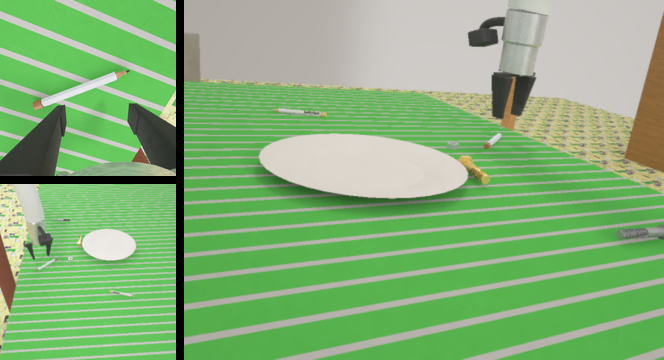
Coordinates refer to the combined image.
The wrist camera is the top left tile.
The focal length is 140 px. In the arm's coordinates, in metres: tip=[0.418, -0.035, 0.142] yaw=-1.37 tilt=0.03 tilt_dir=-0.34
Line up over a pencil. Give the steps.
Pencil: at (78, 89)
Going straight down, the gripper lands at: (92, 93)
Gap right in the picture: about -0.015 m
Gap up in the picture: about 0.009 m
Picture right, in the arm's axes = (cos(yaw), sin(yaw)) = (cos(-1.37), sin(-1.37)) = (0.199, -0.980)
Picture up, in the arm's axes = (-sin(yaw), cos(yaw)) = (0.980, 0.199)
Move = gap right * picture right + gap up * picture up = -0.015 * (0.199, -0.980) + 0.009 * (0.980, 0.199) = (0.006, 0.016) m
Goal = tip + move = (0.418, -0.035) + (0.006, 0.016) = (0.424, -0.019) m
Length of the move = sqrt(0.006^2 + 0.016^2) = 0.017 m
Lined up before moving (within 0.02 m)? 0.017 < 0.02, so yes
